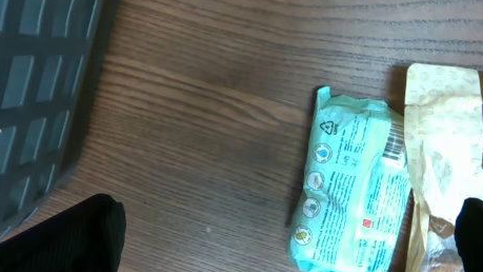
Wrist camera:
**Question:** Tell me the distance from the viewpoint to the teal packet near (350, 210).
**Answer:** 226 mm

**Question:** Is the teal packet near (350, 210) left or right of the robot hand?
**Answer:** right

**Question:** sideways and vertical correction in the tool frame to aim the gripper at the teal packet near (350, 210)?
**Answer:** 44 mm right and 97 mm down

